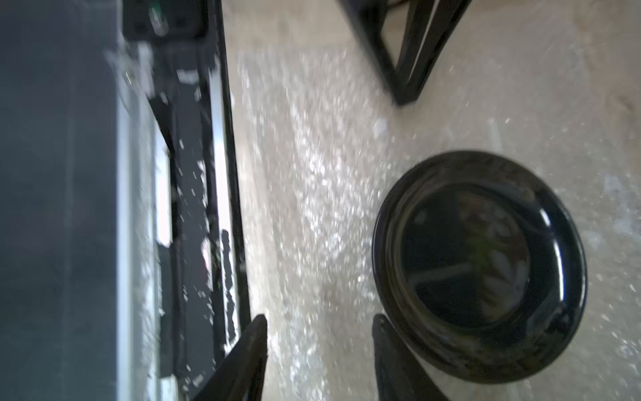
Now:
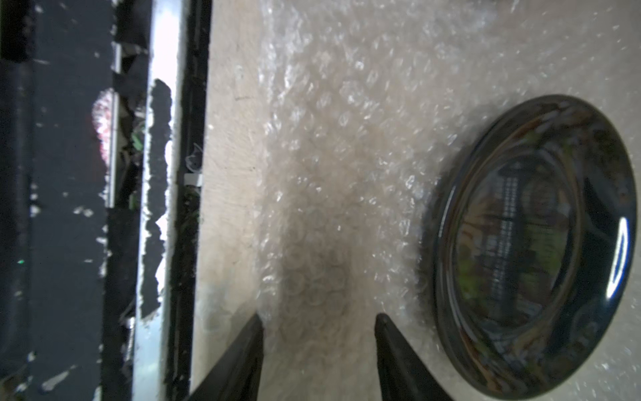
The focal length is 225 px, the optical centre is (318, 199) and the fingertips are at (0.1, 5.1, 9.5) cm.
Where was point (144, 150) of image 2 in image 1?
[221, 261]
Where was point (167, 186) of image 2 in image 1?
[232, 274]
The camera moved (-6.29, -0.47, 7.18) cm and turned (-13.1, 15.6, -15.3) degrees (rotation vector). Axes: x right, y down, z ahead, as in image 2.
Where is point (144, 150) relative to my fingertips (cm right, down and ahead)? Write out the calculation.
Same point in image 1: (221, 261)
Lens distortion: small, but non-square pixels can throw off triangulation
Depth by eye ≈ 7.9 cm
Right of the camera = (x - centre x) · depth / focal length = (144 - 318) · 7.9 / 225 = -6.1 cm
Down from the camera = (y - centre y) · depth / focal length = (150 - 199) · 7.9 / 225 = -1.7 cm
Offset = (right, down, depth) - fingertips = (-6.1, -1.7, 7.9) - (0.1, 5.1, 9.5) = (-6.2, -6.8, -1.6) cm
Between the fingers? no
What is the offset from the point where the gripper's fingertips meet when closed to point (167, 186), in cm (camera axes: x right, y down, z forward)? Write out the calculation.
Same point in image 1: (232, 274)
Lens distortion: small, but non-square pixels can throw off triangulation
Depth by eye ≈ 8.2 cm
Right of the camera = (x - centre x) · depth / focal length = (167 - 318) · 8.2 / 225 = -5.5 cm
Down from the camera = (y - centre y) · depth / focal length = (186 - 199) · 8.2 / 225 = -0.5 cm
Offset = (right, down, depth) - fingertips = (-5.5, -0.5, 8.2) - (0.1, 5.1, 9.5) = (-5.6, -5.6, -1.3) cm
Between the fingers? no
